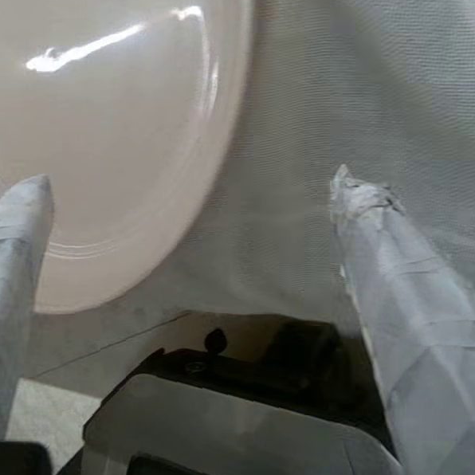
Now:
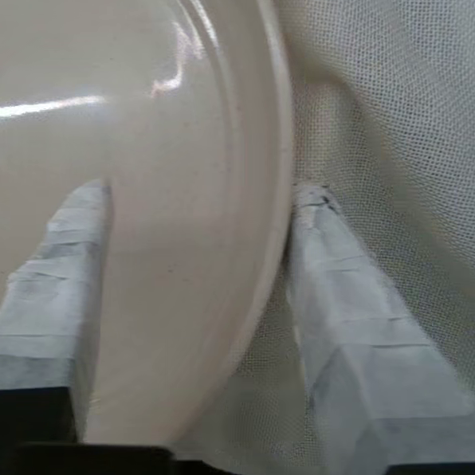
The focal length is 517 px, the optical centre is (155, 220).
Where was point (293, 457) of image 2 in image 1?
[301, 285]
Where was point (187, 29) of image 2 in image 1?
out of view
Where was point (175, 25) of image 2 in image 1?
out of view
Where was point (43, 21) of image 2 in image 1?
out of view
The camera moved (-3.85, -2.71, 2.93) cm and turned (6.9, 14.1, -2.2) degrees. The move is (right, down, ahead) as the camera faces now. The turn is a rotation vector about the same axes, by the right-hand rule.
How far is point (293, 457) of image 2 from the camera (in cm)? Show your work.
Same point in image 1: (301, 285)
Lens distortion: small
Corrected for the turn = (301, 285) rotated by (-6.9, -14.1, 2.2) degrees = (168, 349)
Parallax in x = 168 - 293 = -125 px
Pixels from centre = 168 - 155 = 13 px
Depth = (focal length × move right - pixels from centre × move ahead) / parallax = (517 × (-3.85) - 13 × 2.93) / (-125) = (-1990.45 - 38.09) / (-125) = -2028.54 / (-125) = 16.2 cm
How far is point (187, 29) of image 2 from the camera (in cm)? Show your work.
Same point in image 1: out of view, so can't triangulate
Depth ≈ 14.7 cm
